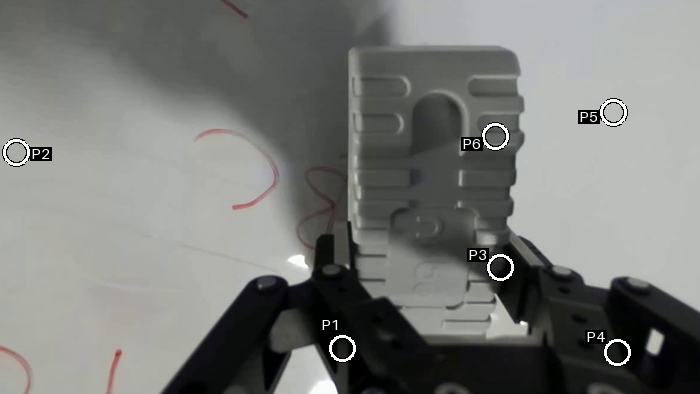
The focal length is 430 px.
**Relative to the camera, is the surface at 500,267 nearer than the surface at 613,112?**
Yep

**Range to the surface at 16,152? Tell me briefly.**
Close to 18.5 cm.

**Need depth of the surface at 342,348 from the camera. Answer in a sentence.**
I'd estimate 10.7 cm.

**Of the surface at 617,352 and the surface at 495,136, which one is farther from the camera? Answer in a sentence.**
The surface at 495,136, it's more distant.

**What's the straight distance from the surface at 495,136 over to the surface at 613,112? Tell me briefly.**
15.1 cm

